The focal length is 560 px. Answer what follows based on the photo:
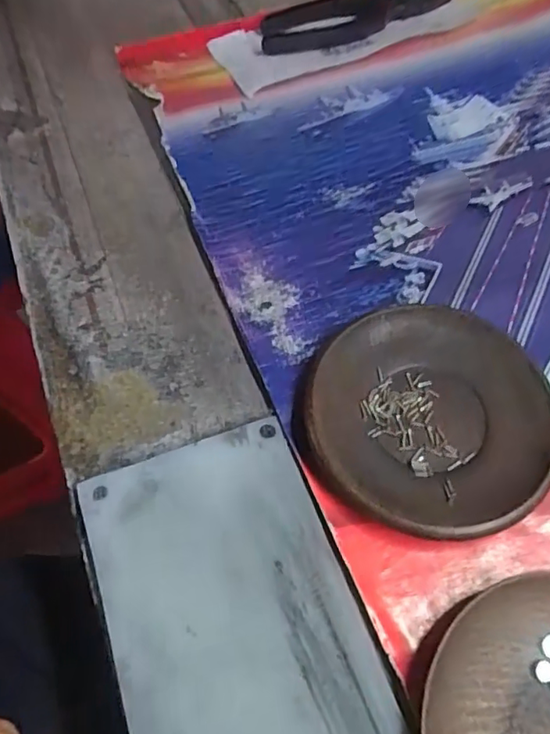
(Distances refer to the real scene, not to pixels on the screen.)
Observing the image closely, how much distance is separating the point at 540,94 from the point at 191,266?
28.0 cm

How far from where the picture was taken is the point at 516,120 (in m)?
0.373

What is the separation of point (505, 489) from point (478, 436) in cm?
2.8

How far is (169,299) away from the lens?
1.013ft

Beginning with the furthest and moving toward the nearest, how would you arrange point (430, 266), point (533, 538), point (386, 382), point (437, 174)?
1. point (437, 174)
2. point (430, 266)
3. point (386, 382)
4. point (533, 538)

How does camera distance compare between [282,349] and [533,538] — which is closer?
[533,538]

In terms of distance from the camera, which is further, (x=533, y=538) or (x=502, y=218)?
(x=502, y=218)

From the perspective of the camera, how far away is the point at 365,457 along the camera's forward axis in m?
0.251

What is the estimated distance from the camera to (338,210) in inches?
13.26

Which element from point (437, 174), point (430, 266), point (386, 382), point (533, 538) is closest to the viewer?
point (533, 538)

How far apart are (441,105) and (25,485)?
694 millimetres

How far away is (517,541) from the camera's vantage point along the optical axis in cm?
23.2

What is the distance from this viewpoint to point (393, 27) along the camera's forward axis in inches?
16.91

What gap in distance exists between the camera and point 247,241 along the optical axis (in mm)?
327

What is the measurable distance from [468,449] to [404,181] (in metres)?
0.181

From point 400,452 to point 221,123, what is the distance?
259 mm

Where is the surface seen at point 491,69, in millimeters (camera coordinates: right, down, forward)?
(158, -218, 396)

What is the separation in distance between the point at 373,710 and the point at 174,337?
190 millimetres

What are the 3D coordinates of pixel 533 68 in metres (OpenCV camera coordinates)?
(0.190, -0.219, 0.396)

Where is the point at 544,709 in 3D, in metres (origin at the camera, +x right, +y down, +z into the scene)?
(0.099, 0.126, 0.206)

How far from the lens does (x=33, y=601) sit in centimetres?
38.0

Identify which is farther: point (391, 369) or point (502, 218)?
point (502, 218)

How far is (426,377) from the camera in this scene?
10.74 inches
